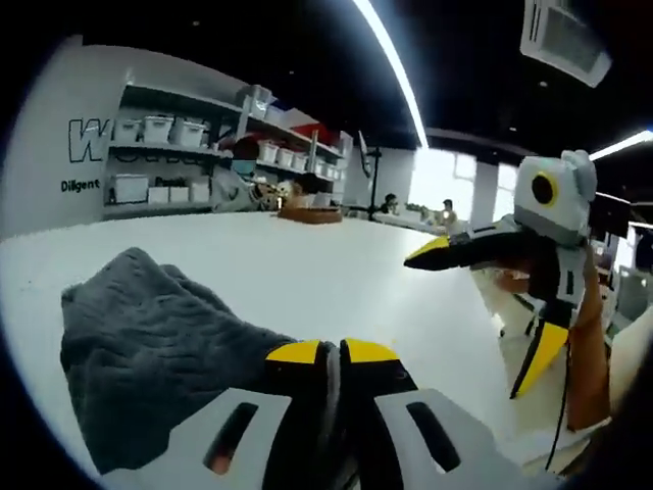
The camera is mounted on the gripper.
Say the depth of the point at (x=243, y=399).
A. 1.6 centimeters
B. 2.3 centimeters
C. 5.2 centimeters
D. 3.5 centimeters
C.
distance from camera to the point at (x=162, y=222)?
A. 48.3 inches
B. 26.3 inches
B.
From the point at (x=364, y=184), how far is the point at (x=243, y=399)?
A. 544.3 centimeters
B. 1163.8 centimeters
A.
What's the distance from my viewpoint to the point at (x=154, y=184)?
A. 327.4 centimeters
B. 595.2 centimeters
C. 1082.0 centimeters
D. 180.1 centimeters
D.
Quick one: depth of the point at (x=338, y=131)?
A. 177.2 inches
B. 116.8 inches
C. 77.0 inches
A.
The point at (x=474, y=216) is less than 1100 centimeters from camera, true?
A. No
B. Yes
B.
